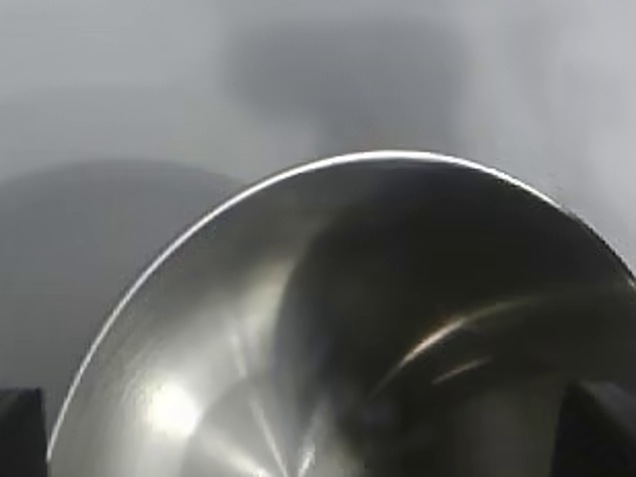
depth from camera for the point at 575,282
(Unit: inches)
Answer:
about 13.6 in
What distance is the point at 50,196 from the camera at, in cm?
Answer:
about 36.0 cm
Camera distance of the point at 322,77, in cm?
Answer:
about 40.7 cm
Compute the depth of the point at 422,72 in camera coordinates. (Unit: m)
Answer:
about 0.422 m
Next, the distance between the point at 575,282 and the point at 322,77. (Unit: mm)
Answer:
about 127 mm
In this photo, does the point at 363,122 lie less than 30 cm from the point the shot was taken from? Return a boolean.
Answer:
false
